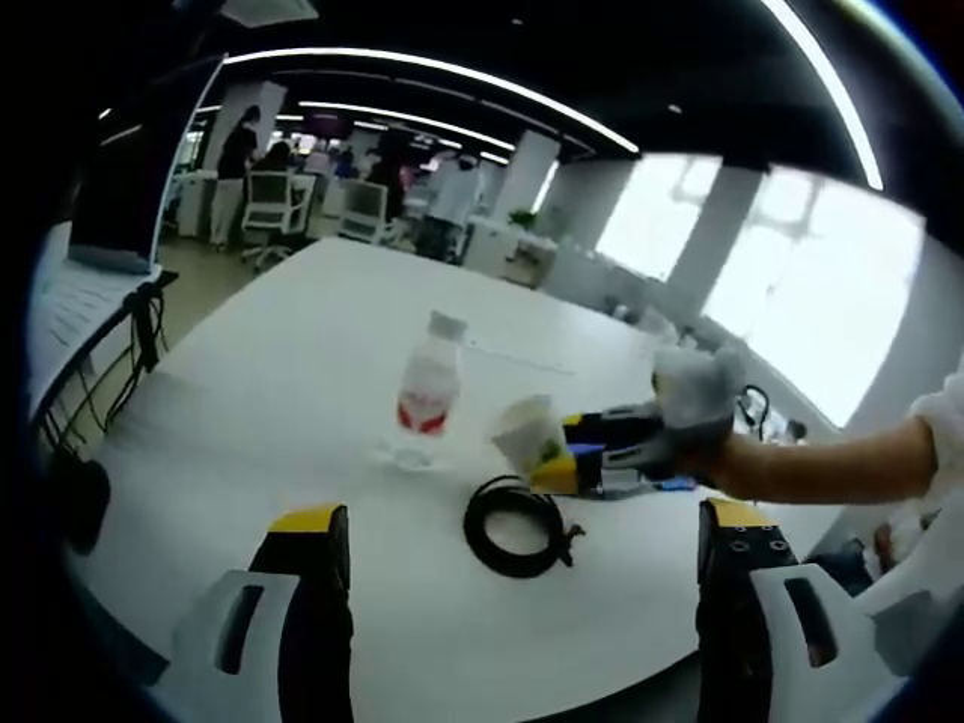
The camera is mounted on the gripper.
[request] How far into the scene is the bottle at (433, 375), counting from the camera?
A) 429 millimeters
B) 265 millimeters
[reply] B) 265 millimeters
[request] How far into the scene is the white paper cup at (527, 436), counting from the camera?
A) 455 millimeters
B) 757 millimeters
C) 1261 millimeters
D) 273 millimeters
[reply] D) 273 millimeters
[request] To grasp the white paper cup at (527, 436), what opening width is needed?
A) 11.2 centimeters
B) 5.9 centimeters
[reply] B) 5.9 centimeters
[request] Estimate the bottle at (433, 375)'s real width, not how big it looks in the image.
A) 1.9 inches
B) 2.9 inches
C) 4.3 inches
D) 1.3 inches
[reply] A) 1.9 inches
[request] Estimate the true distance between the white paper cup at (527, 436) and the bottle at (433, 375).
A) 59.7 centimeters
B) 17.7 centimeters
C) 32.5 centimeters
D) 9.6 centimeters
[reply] D) 9.6 centimeters
